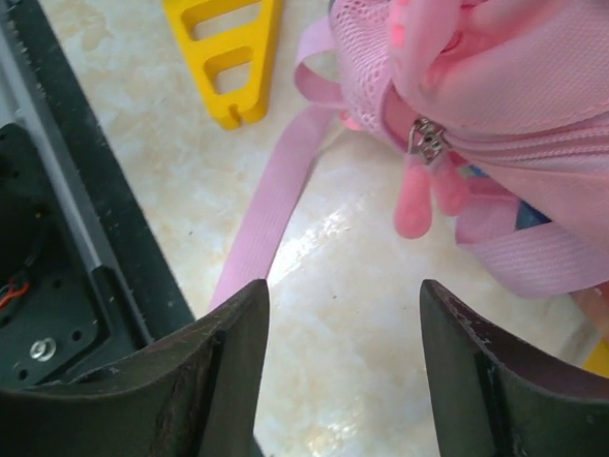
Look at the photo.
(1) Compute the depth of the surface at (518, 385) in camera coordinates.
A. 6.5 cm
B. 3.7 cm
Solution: A
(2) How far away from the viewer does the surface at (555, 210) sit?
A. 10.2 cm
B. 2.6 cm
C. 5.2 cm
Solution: A
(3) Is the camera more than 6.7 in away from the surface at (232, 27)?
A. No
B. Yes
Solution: B
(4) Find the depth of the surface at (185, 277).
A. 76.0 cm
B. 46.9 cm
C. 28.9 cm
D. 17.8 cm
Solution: C
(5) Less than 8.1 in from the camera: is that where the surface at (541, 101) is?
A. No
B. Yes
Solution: B
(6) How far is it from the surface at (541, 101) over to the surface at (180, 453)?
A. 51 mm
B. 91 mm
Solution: B
